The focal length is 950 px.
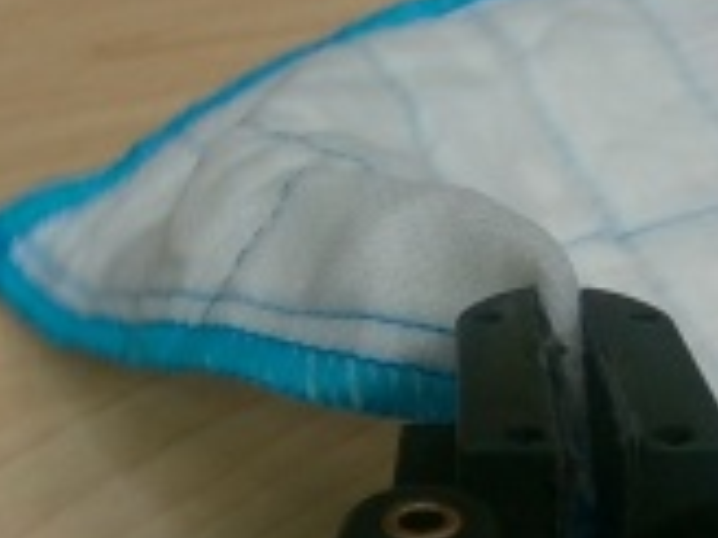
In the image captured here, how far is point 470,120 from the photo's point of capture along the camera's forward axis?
228mm

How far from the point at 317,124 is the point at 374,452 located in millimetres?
78

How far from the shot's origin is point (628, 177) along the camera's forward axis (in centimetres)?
22.2

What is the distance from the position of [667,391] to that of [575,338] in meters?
0.021

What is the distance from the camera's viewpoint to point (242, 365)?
0.470ft

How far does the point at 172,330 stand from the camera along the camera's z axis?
159 millimetres

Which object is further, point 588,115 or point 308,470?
point 588,115

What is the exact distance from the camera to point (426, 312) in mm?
121

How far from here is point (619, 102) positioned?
235 millimetres

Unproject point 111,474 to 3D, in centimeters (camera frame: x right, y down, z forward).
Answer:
(-4.3, 3.6, 16.9)

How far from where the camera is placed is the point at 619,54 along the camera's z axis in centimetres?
24.6

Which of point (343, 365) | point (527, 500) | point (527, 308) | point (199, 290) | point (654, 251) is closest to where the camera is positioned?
point (527, 500)

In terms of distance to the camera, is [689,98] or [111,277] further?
[689,98]

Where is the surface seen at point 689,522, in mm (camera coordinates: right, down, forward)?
(27, 21, 74)

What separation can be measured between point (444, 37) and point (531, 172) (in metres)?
0.047

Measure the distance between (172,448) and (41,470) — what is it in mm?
22

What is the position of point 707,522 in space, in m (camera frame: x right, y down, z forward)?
(0.028, 0.020, 0.073)

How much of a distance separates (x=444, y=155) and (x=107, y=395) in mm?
93

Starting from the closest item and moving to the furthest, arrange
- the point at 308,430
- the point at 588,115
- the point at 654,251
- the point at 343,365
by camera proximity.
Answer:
1. the point at 343,365
2. the point at 308,430
3. the point at 654,251
4. the point at 588,115

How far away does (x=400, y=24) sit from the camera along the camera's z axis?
0.249 meters

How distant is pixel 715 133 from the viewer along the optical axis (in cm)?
23.4

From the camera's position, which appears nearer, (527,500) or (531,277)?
(527,500)

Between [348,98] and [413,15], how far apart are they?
0.136ft
